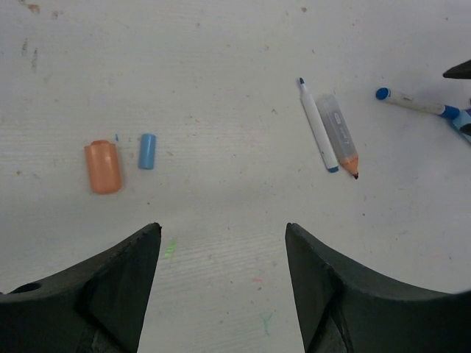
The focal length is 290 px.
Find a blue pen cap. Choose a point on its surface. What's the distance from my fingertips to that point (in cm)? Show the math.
Where the fingertips would meet: pixel (224, 226), depth ~ 14.8 cm
Blue pen cap: pixel (148, 139), depth ~ 25.1 cm
Ahead = object depth - fingertip depth = 25.1 - 14.8 = 10.3 cm
Right of the fingertips ~ -7.2 cm
Down from the fingertips ~ -5.9 cm
Total distance = sqrt(ahead**2 + right**2 + down**2) = sqrt(10.3**2 + (-7.2)**2 + (-5.9)**2) = 13.9 cm
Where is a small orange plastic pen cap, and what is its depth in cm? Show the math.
Position in the image: (100, 154)
Opposite edges: (99, 141), (107, 193)
Apparent size = sqrt((107 - 99)**2 + (193 - 141)**2) = 53 px
Real size ~ 4.3 cm
Depth = focal length * real size / apparent size = 290 * 4.3 / 53 = 23.5 cm
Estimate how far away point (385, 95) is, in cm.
35.0
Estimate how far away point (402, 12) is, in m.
0.377
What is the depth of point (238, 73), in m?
0.290
